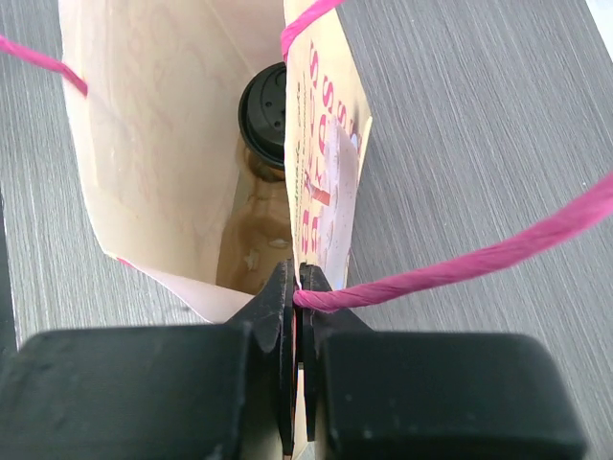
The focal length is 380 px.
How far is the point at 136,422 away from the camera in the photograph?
0.03 meters

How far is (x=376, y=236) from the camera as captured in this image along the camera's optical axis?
389mm

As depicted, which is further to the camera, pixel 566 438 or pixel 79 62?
pixel 79 62

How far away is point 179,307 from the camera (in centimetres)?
36.3

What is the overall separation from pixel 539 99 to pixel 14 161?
580 mm

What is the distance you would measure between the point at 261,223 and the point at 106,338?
0.31 meters

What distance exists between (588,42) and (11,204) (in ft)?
2.21

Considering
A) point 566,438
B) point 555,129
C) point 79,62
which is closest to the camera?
point 566,438

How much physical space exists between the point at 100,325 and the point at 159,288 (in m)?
0.06

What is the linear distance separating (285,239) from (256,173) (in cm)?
6.6

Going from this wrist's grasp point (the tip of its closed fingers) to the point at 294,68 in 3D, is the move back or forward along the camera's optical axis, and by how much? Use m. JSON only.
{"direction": "back", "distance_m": 0.020}

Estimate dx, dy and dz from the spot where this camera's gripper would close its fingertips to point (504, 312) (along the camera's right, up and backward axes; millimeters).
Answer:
(204, -67, -232)

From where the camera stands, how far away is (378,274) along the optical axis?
381mm

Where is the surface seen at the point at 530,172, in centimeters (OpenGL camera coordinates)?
(24.7, 6.3, -41.3)

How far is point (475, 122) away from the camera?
16.59 inches

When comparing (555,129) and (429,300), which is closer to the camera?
(429,300)

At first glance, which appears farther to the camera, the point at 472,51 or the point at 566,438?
the point at 472,51

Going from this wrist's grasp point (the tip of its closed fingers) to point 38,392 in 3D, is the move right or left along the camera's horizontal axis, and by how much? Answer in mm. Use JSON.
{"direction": "left", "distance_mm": 20}

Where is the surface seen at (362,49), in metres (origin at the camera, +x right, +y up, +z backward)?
(0.063, 0.208, -0.431)

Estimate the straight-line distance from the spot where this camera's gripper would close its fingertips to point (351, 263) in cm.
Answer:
23.8

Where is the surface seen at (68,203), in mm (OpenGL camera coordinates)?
(-243, 26, -377)

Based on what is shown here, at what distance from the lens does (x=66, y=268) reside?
1.195 ft

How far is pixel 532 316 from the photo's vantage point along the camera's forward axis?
15.04 inches

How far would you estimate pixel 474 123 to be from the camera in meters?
0.42

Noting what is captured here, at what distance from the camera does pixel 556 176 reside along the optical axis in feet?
1.36

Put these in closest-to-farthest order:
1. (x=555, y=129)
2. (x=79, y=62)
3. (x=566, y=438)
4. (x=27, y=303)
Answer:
(x=566, y=438)
(x=79, y=62)
(x=27, y=303)
(x=555, y=129)

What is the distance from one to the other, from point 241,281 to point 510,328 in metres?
0.28
